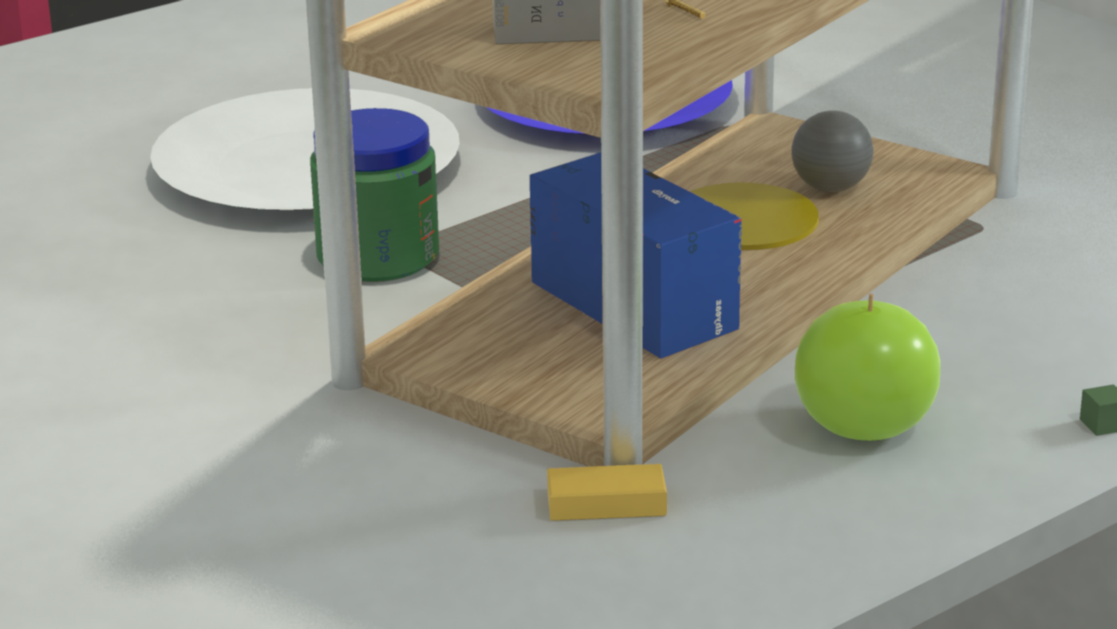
Let me know the depth of pixel x=710, y=362. (in meters) About 1.43 m from the camera.
What's the range from the camera to the jar at pixel x=390, y=194, in meters? Roughly 1.54 m from the viewpoint.
how far away is the box at pixel x=672, y=254 from the camera in this shot
(in meters) 1.41 m or so.
